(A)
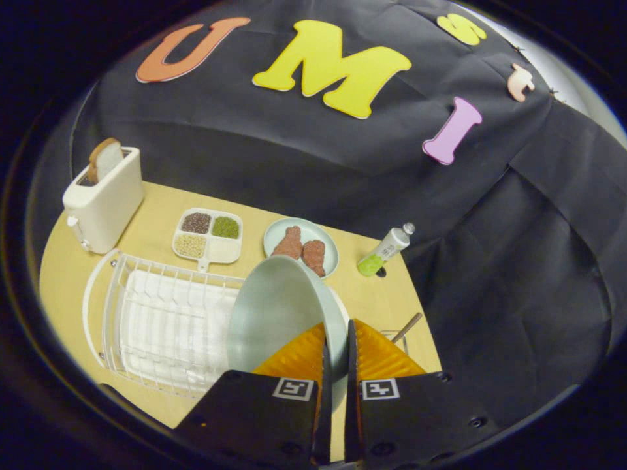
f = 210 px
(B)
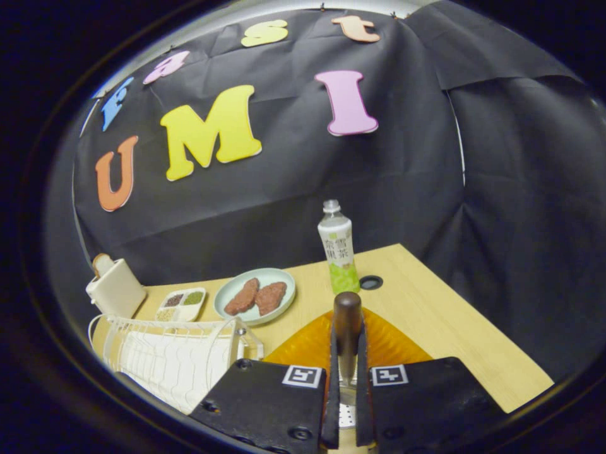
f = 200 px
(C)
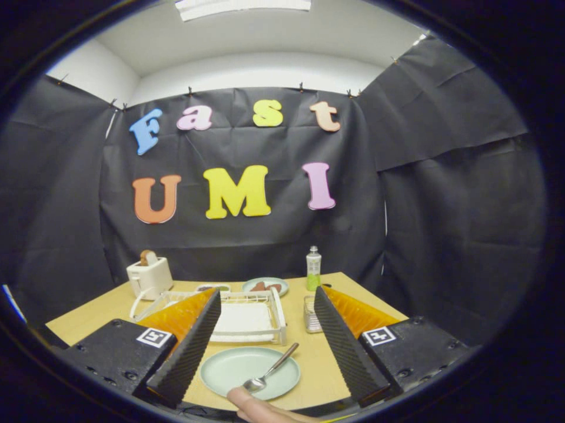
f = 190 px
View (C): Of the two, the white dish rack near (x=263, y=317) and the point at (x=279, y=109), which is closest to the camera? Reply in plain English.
Of the white dish rack near (x=263, y=317) and the point at (x=279, y=109), the one in front from the camera's view is the white dish rack near (x=263, y=317).
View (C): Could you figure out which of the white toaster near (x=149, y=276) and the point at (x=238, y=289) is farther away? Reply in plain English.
In terms of distance to the camera, between the white toaster near (x=149, y=276) and the point at (x=238, y=289) the larger belongs to the point at (x=238, y=289).
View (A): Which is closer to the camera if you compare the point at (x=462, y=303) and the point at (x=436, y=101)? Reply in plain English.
Of the two, the point at (x=462, y=303) and the point at (x=436, y=101), the one nearest the camera is the point at (x=436, y=101).
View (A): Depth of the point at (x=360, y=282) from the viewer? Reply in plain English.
The camera is separated from the point at (x=360, y=282) by 56.9 cm.
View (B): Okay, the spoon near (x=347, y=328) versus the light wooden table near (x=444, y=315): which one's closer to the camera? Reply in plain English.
Comparing the spoon near (x=347, y=328) and the light wooden table near (x=444, y=315), the smaller distance from the camera belongs to the spoon.
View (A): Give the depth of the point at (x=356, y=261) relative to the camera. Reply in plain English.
The distance from the camera to the point at (x=356, y=261) is 63.3 cm.
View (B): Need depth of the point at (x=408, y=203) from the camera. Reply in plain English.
The point at (x=408, y=203) sits 62.7 cm from the camera.
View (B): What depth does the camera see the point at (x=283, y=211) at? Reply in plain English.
The distance between the lens and the point at (x=283, y=211) is 63.5 cm.
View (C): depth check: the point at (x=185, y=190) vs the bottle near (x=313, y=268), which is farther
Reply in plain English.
As for the point at (x=185, y=190) and the bottle near (x=313, y=268), the farther away is the point at (x=185, y=190).
